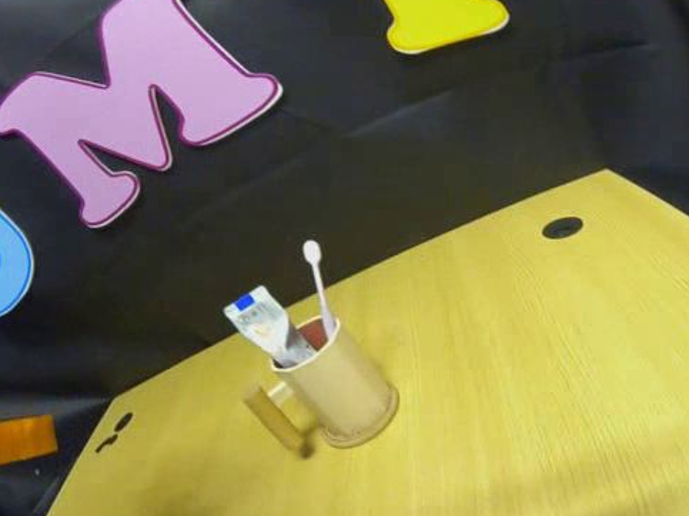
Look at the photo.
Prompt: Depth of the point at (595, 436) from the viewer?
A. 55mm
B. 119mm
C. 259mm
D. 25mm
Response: C

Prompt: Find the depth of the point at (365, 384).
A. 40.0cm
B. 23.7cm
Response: A

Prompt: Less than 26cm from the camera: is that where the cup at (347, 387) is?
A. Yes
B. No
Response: B

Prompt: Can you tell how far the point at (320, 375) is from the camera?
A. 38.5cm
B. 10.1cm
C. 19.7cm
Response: A

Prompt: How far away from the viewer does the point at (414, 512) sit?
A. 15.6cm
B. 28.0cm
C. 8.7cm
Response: B

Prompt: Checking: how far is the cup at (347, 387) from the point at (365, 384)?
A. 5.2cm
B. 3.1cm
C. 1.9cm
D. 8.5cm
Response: C

